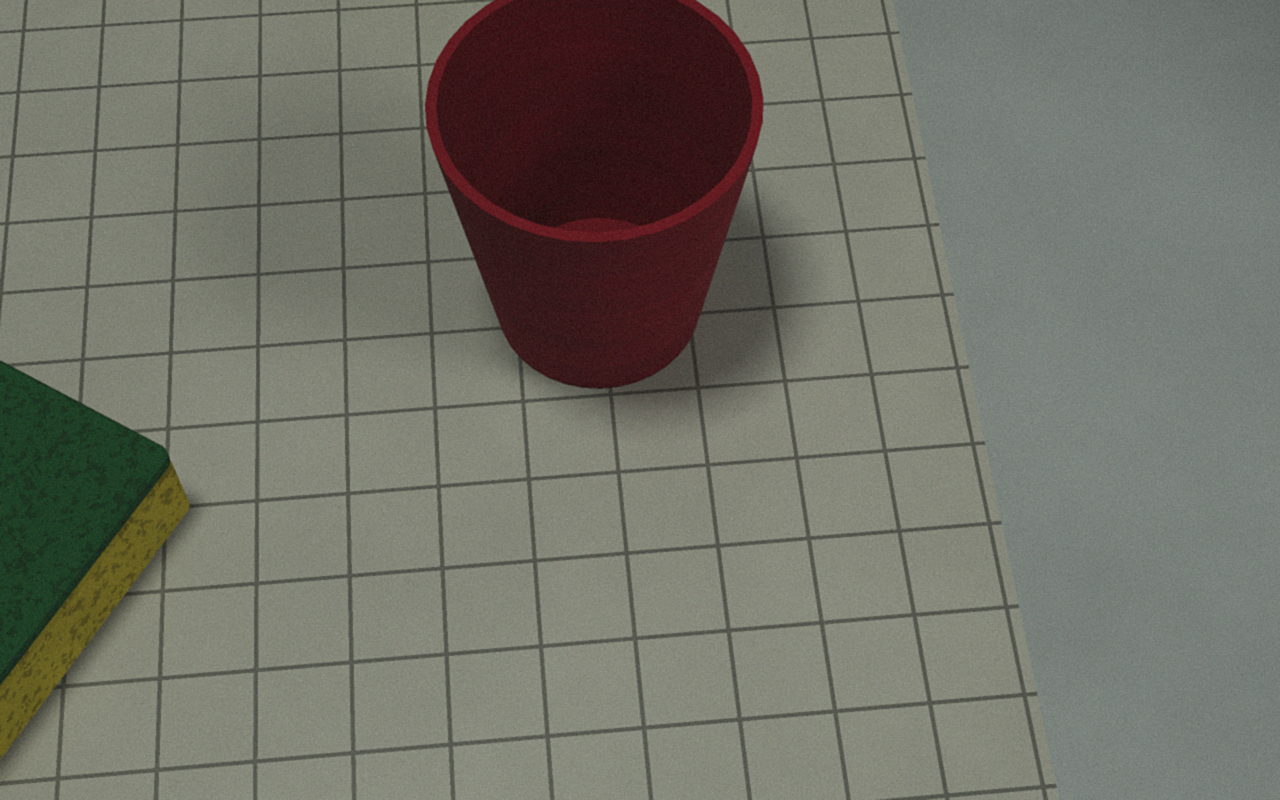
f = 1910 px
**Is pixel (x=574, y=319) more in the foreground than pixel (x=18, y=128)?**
yes

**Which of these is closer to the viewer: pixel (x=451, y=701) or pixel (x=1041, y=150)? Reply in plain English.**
Pixel (x=451, y=701), by the look of it.

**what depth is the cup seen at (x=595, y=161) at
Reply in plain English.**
I'd estimate 57.4cm.

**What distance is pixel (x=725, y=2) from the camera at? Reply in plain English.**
Roughly 64.2cm.

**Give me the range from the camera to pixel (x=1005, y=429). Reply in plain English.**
Somewhere near 56.2cm.

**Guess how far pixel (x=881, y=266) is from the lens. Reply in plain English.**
Roughly 59.0cm.

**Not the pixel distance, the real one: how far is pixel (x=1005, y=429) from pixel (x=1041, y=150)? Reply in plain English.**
Around 10.5cm.

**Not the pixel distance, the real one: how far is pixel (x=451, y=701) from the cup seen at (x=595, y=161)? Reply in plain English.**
Close to 16.8cm.

